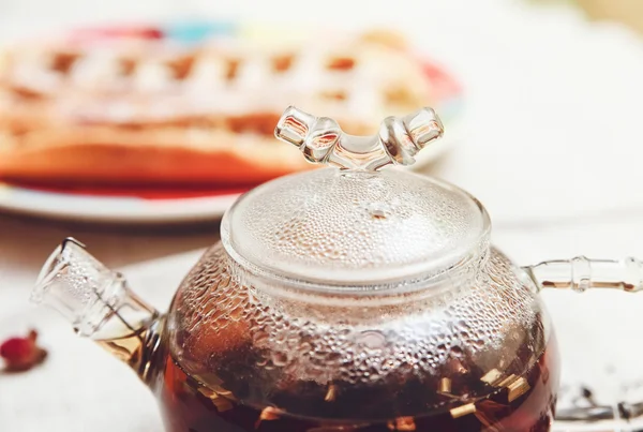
Q: How much is the distance from the glass lid knob located at (x=360, y=147) to the teapot lid located at (x=356, y=210) (inches)? Digits only.
A: 0.7
Q: Can you measure the spot at (x=322, y=131) to the teapot spout located at (x=100, y=306) (inches)? Digits only.
A: 3.2
Q: I'm wondering how far the spot at (x=458, y=288) is from the spot at (x=292, y=353). In inches, please. Digits only.
A: 1.9
Q: how far away is the teapot lid located at (x=356, y=210) from the camera in this shot
In inches, please. Digits only.
A: 12.5
Q: For this image, determine the depth of the glass lid knob located at (x=360, y=147). In inches, please. Digits only.
A: 12.7
Q: What's the depth to the teapot spout located at (x=100, y=306) (inches)? Digits only.
A: 13.2
Q: Estimate the distance from the camera to the spot at (x=271, y=206). In inches, please. Digits only.
A: 12.9
